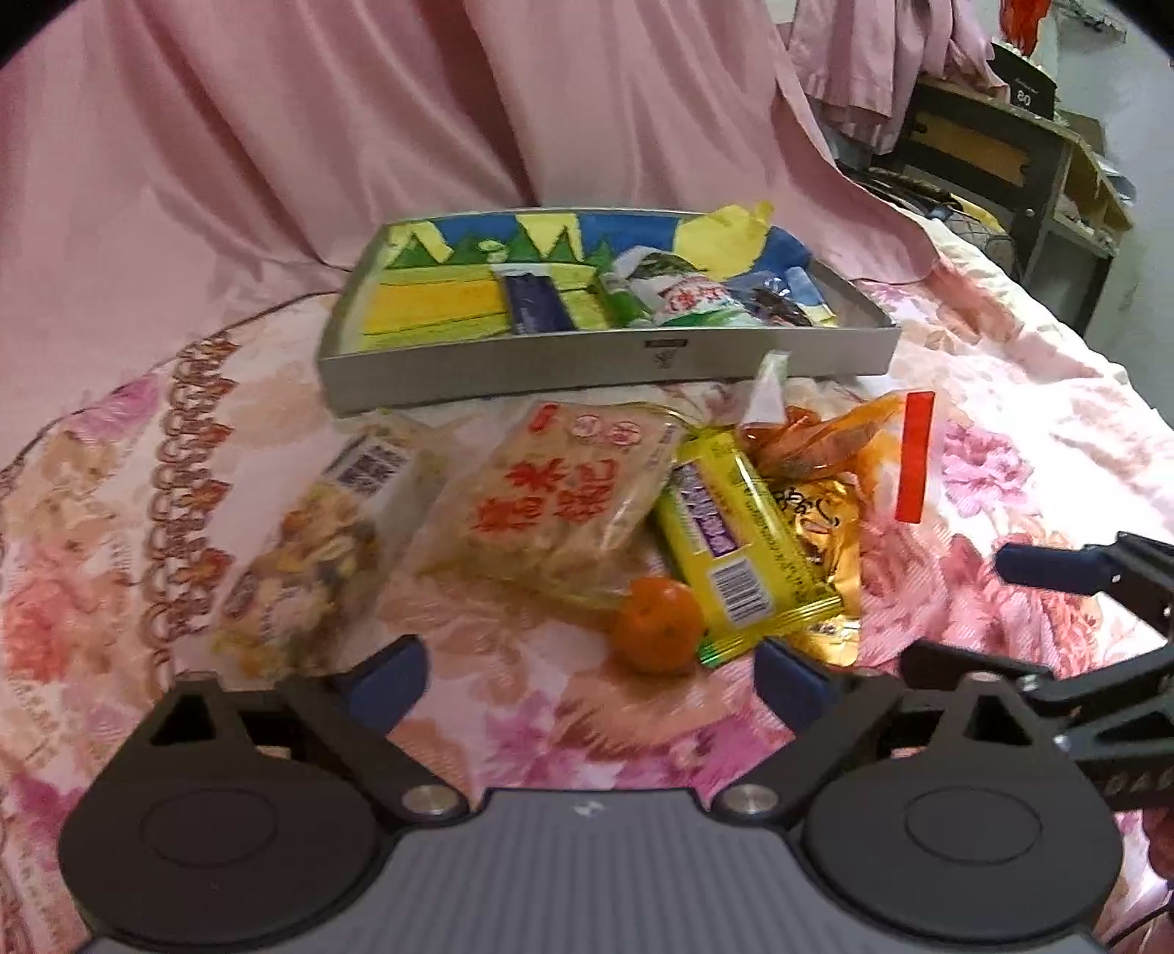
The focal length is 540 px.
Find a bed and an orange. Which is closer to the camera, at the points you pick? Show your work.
Bed: pixel (1027, 382), depth ≈ 36.1 cm
Orange: pixel (656, 623), depth ≈ 17.9 cm
Compare the depths: 17.9 < 36.1
Closer to the camera: orange
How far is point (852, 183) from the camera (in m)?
0.426
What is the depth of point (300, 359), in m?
0.303
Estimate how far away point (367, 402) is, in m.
0.268
